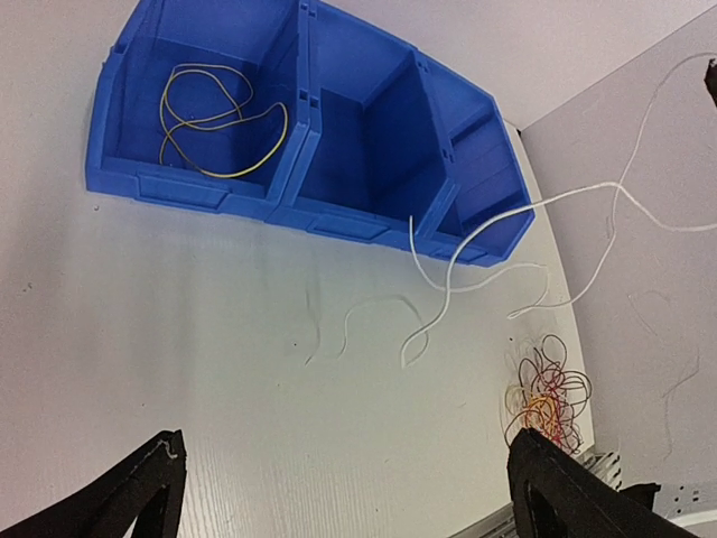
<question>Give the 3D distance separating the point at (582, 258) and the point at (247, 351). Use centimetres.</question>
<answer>68.8 cm</answer>
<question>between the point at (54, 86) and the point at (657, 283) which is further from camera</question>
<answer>the point at (657, 283)</answer>
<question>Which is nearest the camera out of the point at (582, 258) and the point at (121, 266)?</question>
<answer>the point at (121, 266)</answer>
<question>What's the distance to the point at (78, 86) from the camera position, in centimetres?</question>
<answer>28.0 cm</answer>
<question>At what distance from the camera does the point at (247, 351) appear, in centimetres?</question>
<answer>29.8 cm</answer>
